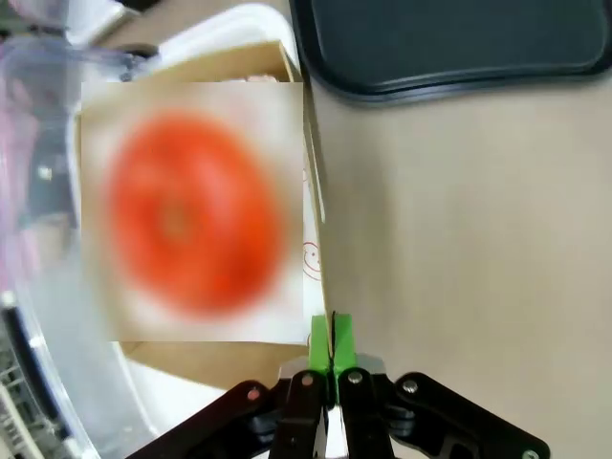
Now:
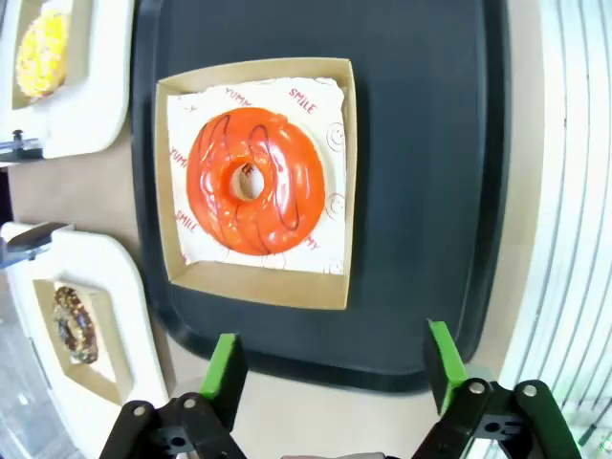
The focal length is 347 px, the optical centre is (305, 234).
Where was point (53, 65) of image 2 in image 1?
out of view
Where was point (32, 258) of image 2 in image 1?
[128, 80]
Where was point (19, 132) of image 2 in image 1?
out of view
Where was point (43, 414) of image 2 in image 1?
[101, 367]
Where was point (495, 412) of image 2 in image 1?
on the gripper
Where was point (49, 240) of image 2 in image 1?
[154, 57]
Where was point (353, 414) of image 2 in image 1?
[555, 149]
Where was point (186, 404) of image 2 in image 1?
on the gripper
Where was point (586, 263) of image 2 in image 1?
out of view
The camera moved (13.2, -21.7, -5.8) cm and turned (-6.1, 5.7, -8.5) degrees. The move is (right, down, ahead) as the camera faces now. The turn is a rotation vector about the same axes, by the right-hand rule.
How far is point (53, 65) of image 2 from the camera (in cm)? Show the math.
In image 1: out of view, so can't triangulate
Estimated depth ~ 24.2 cm
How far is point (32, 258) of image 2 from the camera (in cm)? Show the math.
In image 1: (128, 80)
Lens distortion: too large to triangulate
Estimated depth ~ 29.0 cm
